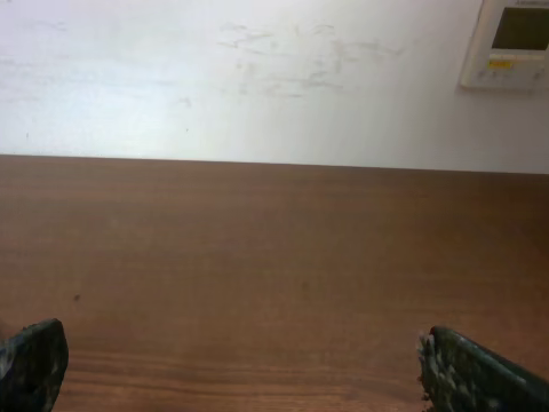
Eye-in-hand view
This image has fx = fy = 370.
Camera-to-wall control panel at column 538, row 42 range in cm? 55.4
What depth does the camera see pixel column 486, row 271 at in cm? 41.7
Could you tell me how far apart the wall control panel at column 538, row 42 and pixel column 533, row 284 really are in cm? 36.5
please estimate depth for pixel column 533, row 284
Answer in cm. 40.5
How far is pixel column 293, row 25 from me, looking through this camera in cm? 53.0
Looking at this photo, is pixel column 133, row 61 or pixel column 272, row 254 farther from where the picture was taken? pixel column 133, row 61
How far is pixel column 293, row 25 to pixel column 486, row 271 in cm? 40.2
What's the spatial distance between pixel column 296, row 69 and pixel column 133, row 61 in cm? 24.5
